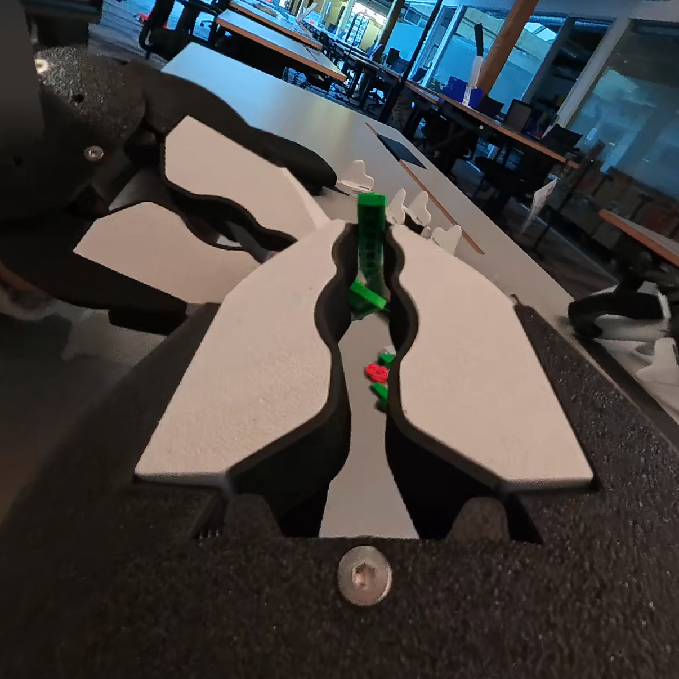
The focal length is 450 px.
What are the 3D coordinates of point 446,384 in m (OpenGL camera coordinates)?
(0.019, -0.007, -0.078)

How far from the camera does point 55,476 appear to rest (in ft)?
0.229

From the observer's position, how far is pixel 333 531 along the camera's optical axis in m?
0.222

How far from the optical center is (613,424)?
71 millimetres

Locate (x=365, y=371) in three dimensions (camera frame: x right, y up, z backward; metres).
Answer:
(0.020, -0.018, -0.318)

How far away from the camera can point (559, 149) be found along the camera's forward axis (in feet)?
11.310

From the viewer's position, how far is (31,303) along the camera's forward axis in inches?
8.47

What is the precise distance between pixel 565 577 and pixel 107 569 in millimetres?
52

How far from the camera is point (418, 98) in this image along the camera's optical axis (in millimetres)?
4254

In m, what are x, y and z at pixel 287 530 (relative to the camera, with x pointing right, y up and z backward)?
(-0.021, -0.079, -0.215)

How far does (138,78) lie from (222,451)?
153 mm

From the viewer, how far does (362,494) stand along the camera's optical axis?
243 mm

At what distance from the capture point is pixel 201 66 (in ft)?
3.459

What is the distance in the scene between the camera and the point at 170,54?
2568 mm

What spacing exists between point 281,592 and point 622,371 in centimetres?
56.2

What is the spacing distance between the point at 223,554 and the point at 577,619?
0.038 m
